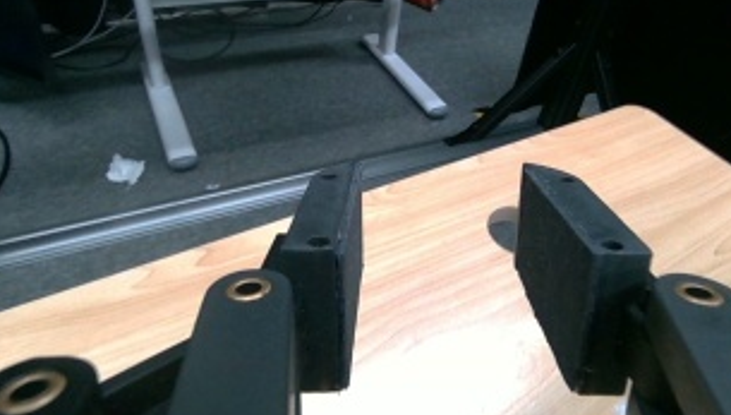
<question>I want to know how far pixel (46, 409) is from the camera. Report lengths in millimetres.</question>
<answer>54 millimetres</answer>
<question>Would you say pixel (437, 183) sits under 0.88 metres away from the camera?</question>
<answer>yes</answer>
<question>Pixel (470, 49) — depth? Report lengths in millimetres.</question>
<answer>1928 millimetres</answer>
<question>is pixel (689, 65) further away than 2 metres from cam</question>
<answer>no</answer>
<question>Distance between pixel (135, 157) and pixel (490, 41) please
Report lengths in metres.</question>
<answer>1.355 metres</answer>
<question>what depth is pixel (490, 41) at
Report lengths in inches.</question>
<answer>78.2 inches</answer>
